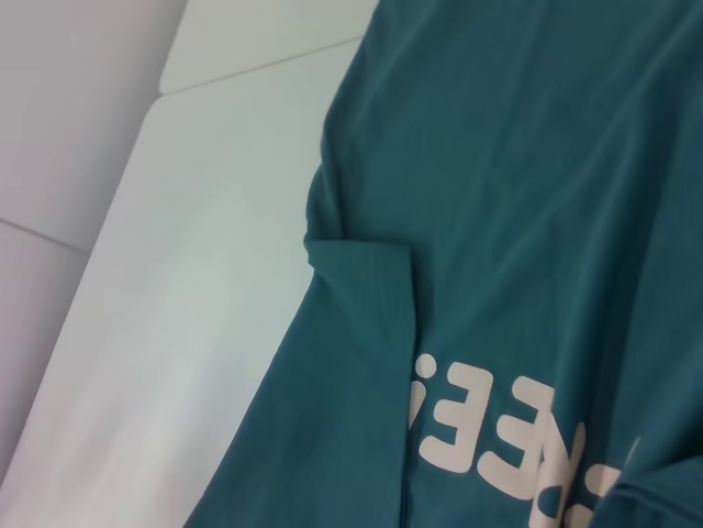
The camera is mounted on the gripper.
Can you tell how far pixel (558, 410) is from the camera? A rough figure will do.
29 centimetres.
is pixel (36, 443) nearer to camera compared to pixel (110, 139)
Yes.
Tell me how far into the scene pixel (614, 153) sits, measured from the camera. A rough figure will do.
32 centimetres.
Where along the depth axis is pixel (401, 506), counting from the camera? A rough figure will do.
35 centimetres.
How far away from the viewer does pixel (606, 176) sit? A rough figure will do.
32 centimetres.
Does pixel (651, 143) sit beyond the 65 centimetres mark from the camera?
No.
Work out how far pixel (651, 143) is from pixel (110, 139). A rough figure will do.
70 centimetres.
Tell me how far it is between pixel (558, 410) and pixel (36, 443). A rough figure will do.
61 centimetres.
